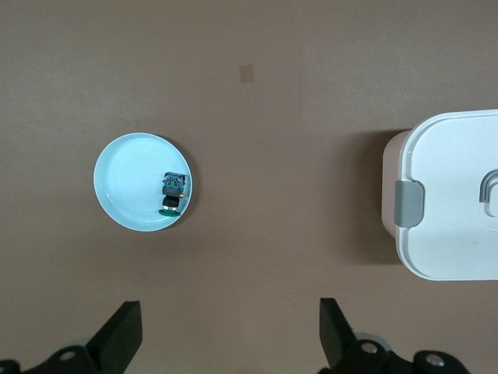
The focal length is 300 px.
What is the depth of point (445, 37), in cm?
51.1
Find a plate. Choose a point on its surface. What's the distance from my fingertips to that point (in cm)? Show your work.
Where the fingertips would meet: pixel (232, 304), depth ≈ 16.4 cm
Plate: pixel (132, 165), depth ≈ 56.4 cm
Forward = object depth - fingertip depth = 56.4 - 16.4 = 40.0 cm
Right of the fingertips ≈ -21.2 cm
Down from the fingertips ≈ -10.9 cm
Distance = √(forward² + right² + down²) = √(40.0² + (-21.2)² + (-10.9)²) = 46.6 cm
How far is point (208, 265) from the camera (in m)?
0.597
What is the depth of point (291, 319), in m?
0.611
